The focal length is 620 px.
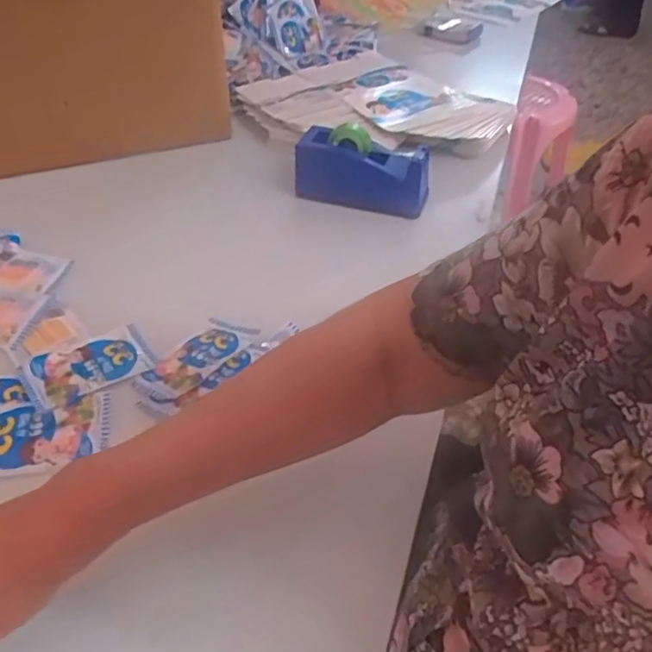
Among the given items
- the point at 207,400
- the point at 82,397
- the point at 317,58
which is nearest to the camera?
the point at 207,400

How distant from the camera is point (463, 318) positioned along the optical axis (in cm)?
32.2

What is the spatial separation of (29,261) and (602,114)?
96.73 inches

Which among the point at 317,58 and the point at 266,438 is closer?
the point at 266,438

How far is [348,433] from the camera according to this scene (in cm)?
38.4

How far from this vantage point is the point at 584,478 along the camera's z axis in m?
0.248

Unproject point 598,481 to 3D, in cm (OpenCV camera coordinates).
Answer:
(10.7, 6.1, 24.3)

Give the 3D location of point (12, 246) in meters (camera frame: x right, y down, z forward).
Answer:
(-0.318, -0.081, 0.626)

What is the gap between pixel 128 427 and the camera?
0.473 meters

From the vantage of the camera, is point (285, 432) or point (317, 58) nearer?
point (285, 432)

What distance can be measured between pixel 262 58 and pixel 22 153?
37.6 cm

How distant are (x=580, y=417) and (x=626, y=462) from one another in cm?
2.4

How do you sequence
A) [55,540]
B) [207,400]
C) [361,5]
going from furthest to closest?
[361,5], [207,400], [55,540]

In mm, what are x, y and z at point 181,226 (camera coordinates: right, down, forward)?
(-178, -123, 762)

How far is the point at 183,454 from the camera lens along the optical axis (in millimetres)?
345

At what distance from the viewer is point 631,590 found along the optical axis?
0.218 meters

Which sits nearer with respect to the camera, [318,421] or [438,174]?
[318,421]

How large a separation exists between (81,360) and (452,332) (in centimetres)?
33.2

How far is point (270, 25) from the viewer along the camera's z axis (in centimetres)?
103.1

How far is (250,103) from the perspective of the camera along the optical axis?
842 millimetres

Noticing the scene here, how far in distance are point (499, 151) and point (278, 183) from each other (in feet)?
0.974

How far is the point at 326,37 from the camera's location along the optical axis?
41.95 inches

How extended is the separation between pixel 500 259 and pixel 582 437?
3.89 inches
